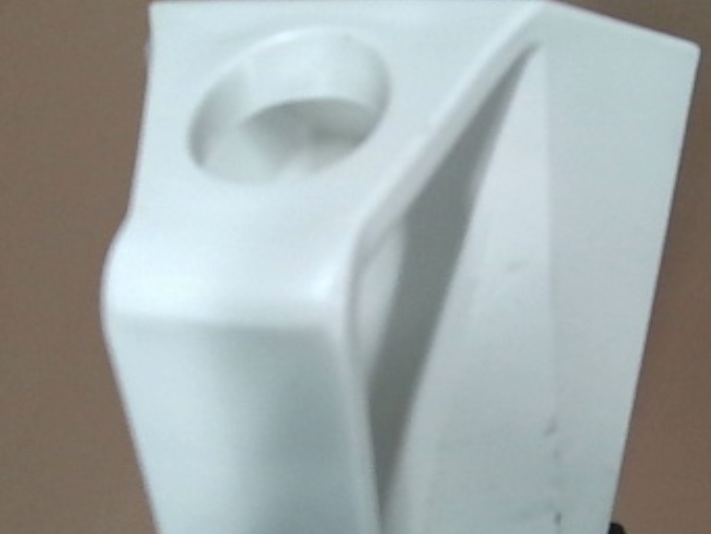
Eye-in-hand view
closest to lens, the spot at [668, 255] or the spot at [484, 453]: the spot at [484, 453]
distance camera to the spot at [76, 455]: 515 millimeters
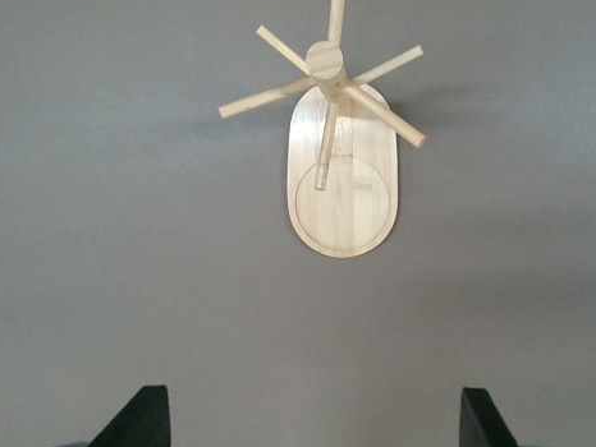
distance camera to the spot at [420, 211]: 616 millimeters
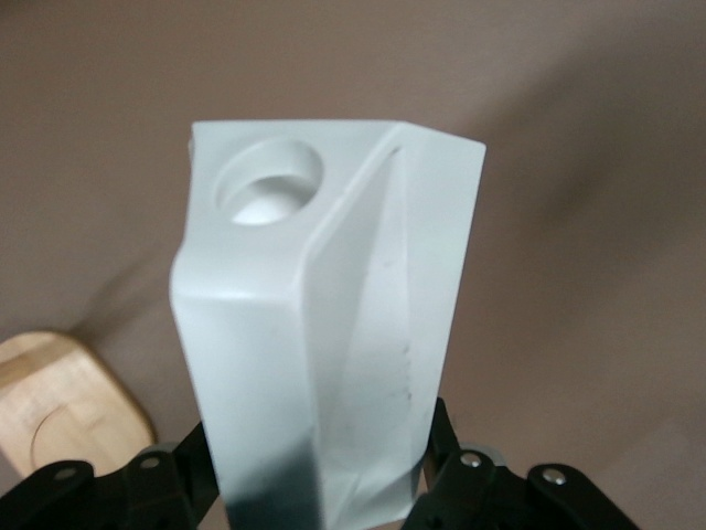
distance camera to the spot at [482, 501]: 96 millimeters
